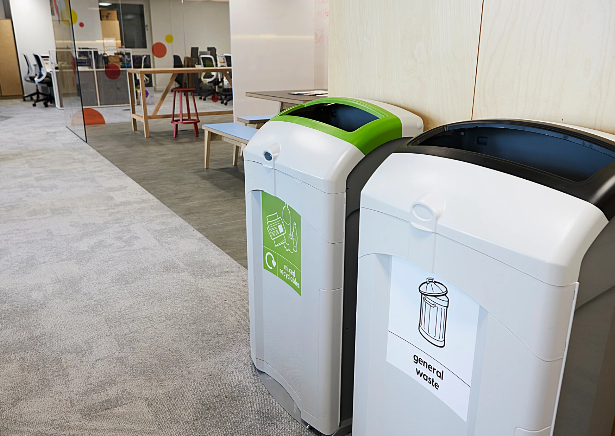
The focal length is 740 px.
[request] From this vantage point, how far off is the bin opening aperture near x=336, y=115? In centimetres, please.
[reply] 226.3 cm
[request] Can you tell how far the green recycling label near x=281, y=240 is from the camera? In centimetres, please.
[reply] 216.1 cm
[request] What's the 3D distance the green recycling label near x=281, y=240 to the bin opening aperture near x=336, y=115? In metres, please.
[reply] 0.426 m
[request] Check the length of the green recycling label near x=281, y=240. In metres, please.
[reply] 0.298 m
